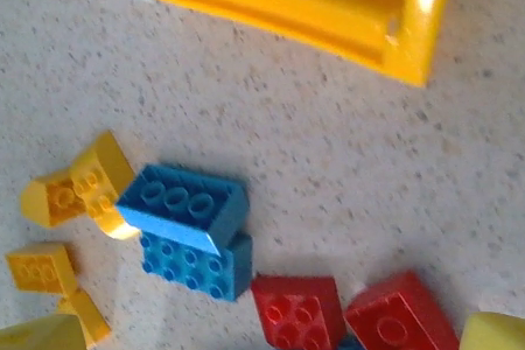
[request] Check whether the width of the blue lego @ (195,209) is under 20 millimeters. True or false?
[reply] false
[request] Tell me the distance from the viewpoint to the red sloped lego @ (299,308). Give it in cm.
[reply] 21.4 centimeters
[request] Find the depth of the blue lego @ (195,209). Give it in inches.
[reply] 9.1 inches
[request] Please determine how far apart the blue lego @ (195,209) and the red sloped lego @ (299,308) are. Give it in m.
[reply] 0.071 meters
